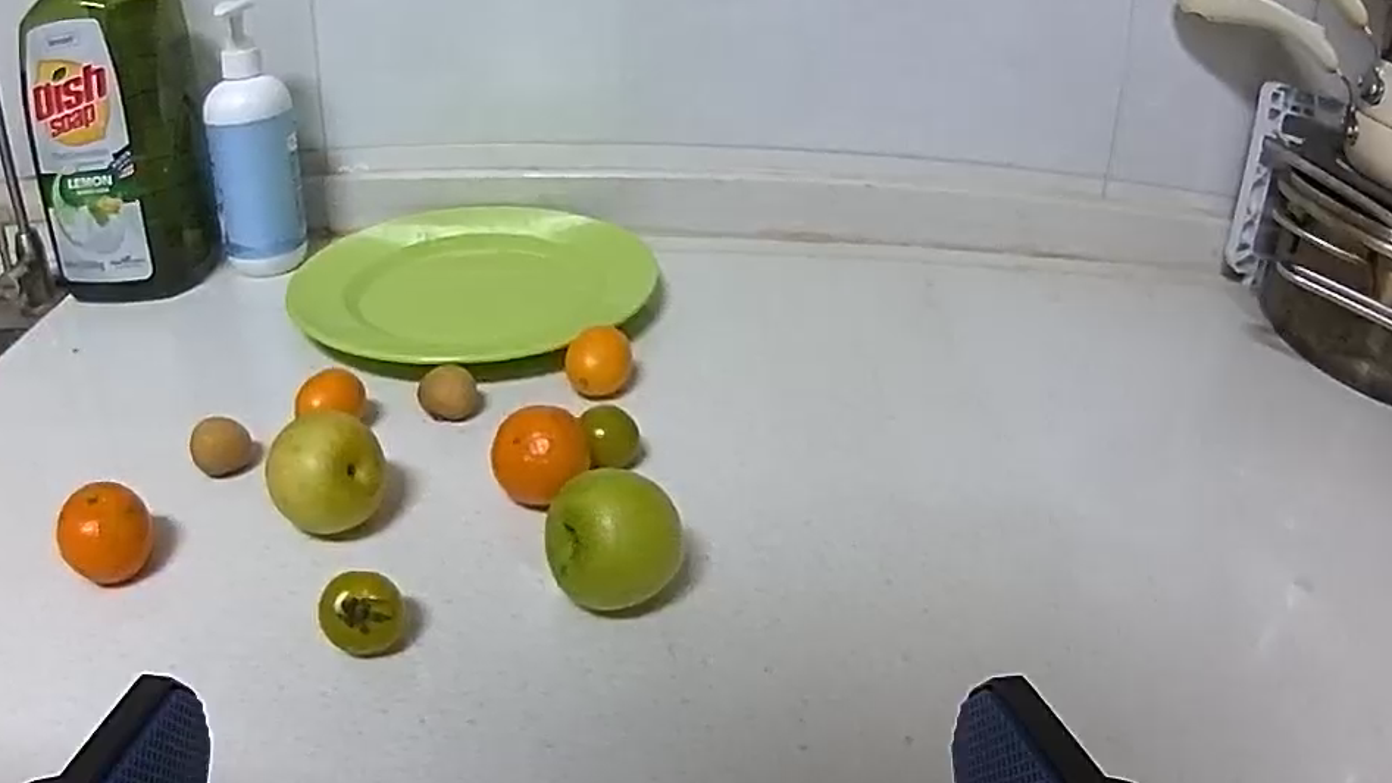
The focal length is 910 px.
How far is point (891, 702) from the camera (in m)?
0.28
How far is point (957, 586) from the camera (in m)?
0.33
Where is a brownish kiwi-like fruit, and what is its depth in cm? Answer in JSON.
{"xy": [221, 444], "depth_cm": 38.8}
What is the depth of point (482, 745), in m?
0.27
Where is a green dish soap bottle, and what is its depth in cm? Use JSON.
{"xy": [108, 60], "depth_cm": 47.5}
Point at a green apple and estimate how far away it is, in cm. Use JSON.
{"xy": [613, 531], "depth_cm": 30.2}
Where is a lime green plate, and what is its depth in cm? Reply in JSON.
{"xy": [441, 285], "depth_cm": 55.7}
